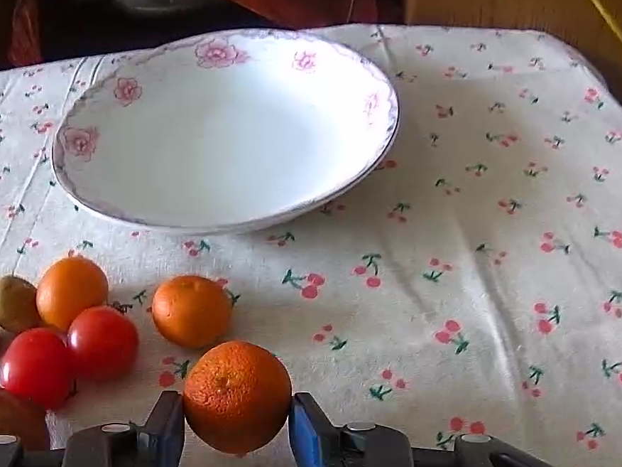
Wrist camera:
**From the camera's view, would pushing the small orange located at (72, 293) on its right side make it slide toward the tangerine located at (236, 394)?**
no

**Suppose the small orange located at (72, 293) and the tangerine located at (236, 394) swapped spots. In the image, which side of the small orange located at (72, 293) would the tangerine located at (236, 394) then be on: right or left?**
left

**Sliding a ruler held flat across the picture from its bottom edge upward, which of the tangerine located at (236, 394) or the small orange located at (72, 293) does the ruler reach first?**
the tangerine

